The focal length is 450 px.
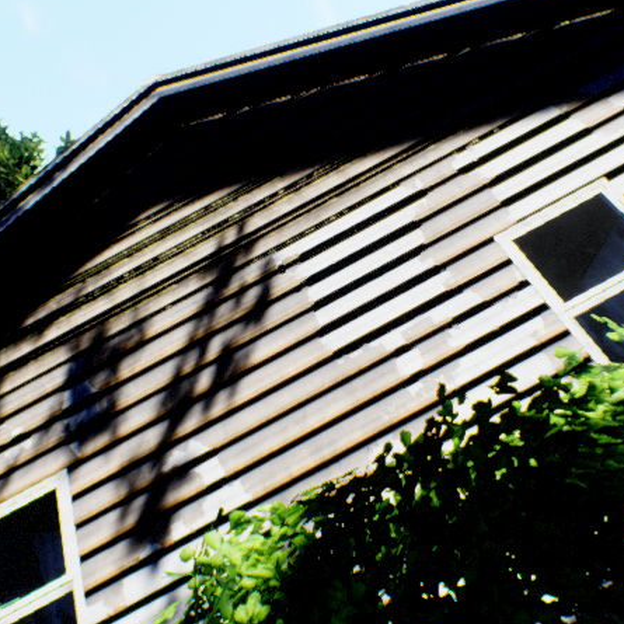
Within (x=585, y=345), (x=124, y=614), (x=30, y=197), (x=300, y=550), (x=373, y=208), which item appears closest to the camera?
(x=300, y=550)

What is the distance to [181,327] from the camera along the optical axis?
13.4ft

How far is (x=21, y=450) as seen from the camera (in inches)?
160

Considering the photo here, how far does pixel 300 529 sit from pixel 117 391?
9.55ft

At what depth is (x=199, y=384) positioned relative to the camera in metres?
3.84

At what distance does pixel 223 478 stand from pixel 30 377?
7.25 feet

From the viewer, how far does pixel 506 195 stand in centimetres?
371

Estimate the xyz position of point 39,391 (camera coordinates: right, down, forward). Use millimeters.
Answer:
(-2452, 707, 4241)

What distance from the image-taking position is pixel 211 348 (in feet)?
12.9

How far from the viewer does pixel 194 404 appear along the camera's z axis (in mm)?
3784

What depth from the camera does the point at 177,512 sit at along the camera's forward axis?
350 cm

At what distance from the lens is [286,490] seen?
334cm

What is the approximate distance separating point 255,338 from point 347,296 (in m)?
0.85

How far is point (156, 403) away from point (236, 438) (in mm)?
803

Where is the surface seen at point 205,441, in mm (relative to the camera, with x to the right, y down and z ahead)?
(-827, 996, 3645)

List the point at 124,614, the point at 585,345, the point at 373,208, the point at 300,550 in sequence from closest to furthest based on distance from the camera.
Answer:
the point at 300,550, the point at 585,345, the point at 124,614, the point at 373,208

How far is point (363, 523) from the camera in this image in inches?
63.8

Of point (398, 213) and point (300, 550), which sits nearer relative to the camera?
point (300, 550)

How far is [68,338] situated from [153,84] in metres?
2.70

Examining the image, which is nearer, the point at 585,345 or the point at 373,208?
the point at 585,345

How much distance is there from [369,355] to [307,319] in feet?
2.02

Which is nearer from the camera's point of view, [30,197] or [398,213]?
[398,213]

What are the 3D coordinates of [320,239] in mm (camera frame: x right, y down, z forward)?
(81, -671, 4045)
